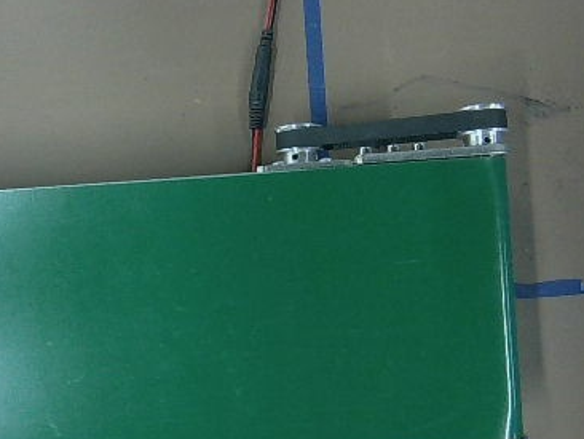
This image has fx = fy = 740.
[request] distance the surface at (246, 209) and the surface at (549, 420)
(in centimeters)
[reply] 24 cm
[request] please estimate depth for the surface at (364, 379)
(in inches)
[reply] 15 in
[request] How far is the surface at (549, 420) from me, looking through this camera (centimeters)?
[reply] 46 cm
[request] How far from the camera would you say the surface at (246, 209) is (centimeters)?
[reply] 39 cm
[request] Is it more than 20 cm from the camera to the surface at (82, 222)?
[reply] Yes
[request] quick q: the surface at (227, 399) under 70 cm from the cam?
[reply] Yes
